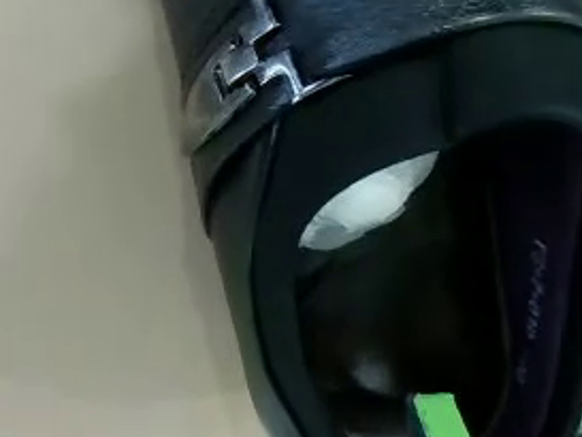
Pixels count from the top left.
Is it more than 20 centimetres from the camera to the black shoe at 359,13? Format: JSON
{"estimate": false}

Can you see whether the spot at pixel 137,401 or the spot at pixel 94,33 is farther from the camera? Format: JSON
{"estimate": "spot at pixel 137,401"}

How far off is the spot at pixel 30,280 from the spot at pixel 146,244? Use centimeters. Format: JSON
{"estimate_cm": 3.6}

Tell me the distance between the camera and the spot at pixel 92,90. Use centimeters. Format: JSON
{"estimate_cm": 19.9}

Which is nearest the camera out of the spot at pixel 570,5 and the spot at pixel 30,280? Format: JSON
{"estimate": "spot at pixel 570,5"}

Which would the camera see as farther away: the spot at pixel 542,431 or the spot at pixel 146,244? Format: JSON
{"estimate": "spot at pixel 146,244"}

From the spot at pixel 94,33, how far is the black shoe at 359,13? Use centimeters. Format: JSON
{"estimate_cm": 9.5}

